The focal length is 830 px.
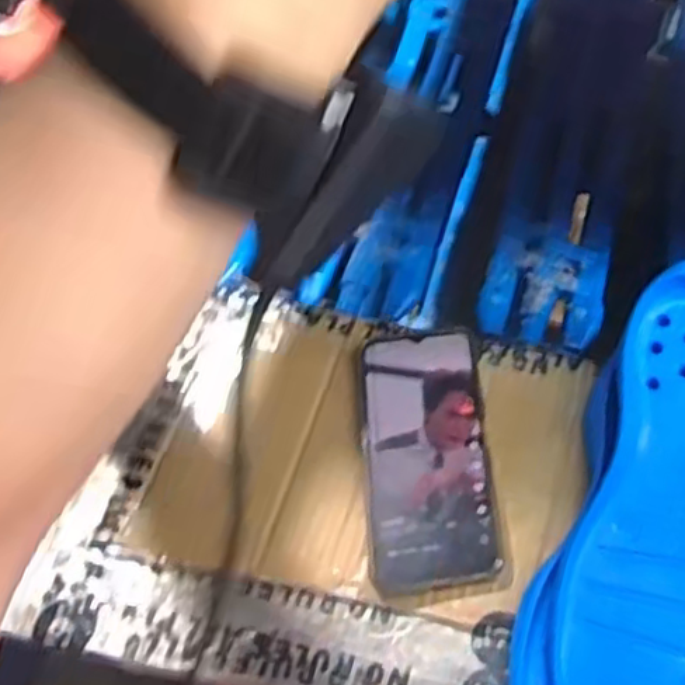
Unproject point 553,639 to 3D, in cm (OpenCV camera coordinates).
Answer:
(11.2, 15.6, 43.1)

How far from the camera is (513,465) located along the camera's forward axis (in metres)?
0.517

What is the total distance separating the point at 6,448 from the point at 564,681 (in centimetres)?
31.8

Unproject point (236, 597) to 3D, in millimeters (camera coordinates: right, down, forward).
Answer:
(-55, 146, 517)

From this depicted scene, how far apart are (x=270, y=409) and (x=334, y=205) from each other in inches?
12.86

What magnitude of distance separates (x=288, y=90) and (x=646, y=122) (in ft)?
1.927

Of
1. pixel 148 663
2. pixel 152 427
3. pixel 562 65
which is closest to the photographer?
pixel 148 663

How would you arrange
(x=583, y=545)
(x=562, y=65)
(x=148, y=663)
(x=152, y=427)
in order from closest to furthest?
(x=583, y=545), (x=148, y=663), (x=152, y=427), (x=562, y=65)

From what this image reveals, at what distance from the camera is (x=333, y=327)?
58.7 cm

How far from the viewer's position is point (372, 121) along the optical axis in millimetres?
242

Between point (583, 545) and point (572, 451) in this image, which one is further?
point (572, 451)

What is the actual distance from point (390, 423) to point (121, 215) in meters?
0.348

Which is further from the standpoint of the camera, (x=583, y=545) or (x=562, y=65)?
(x=562, y=65)

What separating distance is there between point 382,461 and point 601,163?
0.344 m

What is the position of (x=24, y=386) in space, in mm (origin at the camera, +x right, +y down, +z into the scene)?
(-68, 9, 209)

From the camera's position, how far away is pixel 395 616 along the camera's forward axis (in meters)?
0.493

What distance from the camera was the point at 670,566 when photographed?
42.7 centimetres

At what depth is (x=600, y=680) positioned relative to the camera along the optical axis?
1.375ft

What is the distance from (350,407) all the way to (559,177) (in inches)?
11.16

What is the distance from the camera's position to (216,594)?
20.47 inches

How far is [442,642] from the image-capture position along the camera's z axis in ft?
1.580

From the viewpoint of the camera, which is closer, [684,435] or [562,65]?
[684,435]

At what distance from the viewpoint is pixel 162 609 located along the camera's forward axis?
52.2 cm
